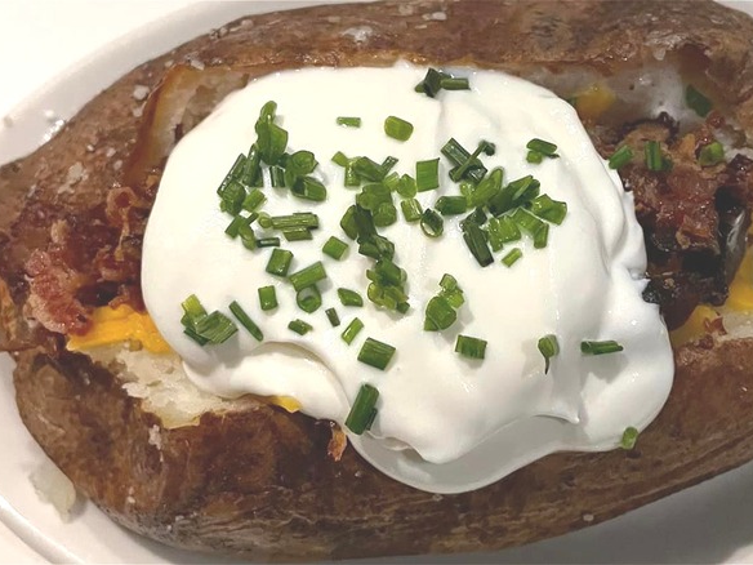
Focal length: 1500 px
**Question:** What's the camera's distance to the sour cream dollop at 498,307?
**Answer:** The camera is separated from the sour cream dollop at 498,307 by 0.22 m.

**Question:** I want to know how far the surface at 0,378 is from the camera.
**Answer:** Measured from the camera, the surface at 0,378 is 0.26 m away.

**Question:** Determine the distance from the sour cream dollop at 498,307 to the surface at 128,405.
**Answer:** The sour cream dollop at 498,307 and the surface at 128,405 are 0.06 m apart.

